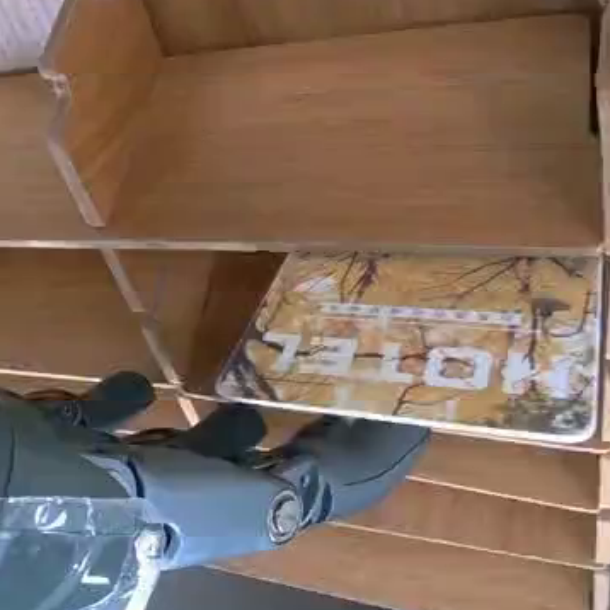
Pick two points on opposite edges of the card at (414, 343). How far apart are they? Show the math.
Actual span: about 5.2 cm
Endpoints: (244, 338), (598, 349)
Span in the image = sqrt((598 - 244)^2 + (349 - 338)^2) = 354 px
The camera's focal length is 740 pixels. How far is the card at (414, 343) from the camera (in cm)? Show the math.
Depth = focal length * actual span / span in the image = 740 * 5.2 / 354 = 10.9 cm
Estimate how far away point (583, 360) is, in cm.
9.8
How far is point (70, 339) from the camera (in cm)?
20.3
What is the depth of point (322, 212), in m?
0.134
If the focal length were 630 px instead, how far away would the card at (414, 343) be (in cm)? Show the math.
Depth = focal length * actual span / span in the image = 630 * 5.2 / 354 = 9.3 cm
